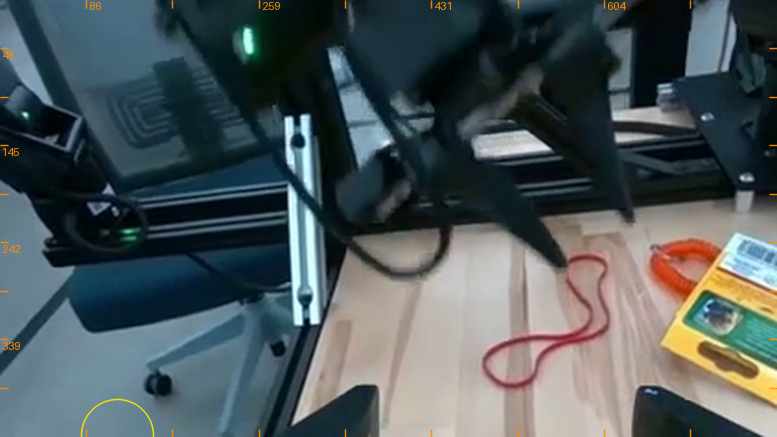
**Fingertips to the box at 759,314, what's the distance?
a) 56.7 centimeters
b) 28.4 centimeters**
b)

